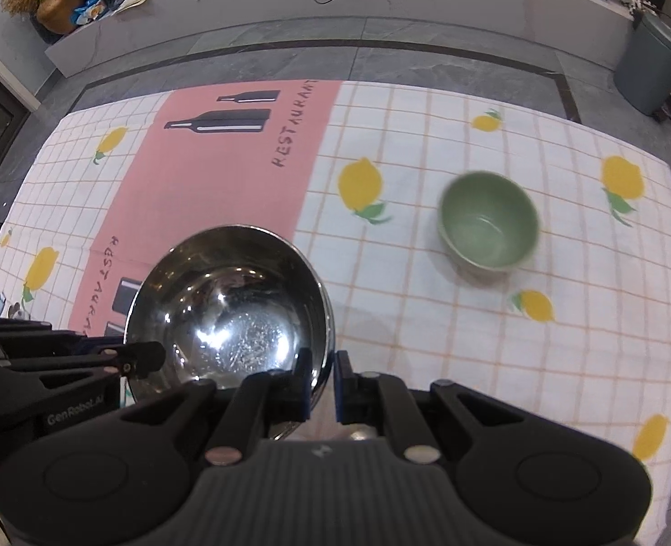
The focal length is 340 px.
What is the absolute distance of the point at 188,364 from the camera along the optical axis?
0.176 m

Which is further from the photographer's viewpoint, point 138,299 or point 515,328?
point 515,328

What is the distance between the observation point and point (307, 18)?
114.2 centimetres

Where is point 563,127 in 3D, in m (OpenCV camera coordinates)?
(0.313, -0.198, 0.353)

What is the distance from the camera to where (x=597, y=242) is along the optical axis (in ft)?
0.983

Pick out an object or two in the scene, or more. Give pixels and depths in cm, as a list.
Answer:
- small pale green ceramic bowl [487, 220]: 31.3 cm

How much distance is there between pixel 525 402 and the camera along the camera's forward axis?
10.40 inches

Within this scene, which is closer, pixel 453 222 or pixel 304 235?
pixel 453 222

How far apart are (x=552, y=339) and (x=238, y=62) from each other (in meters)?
1.350

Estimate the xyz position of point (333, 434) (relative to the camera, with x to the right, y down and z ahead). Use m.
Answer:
(-0.001, 0.142, 0.276)

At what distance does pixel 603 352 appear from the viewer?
10.35 inches

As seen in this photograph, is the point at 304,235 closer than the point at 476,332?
No

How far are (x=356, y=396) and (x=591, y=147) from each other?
1.536 ft

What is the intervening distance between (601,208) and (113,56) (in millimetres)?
2280

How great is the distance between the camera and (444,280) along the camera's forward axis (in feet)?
1.027

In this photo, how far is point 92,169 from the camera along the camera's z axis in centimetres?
44.9

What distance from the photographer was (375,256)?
330 mm

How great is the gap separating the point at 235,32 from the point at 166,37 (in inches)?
17.17
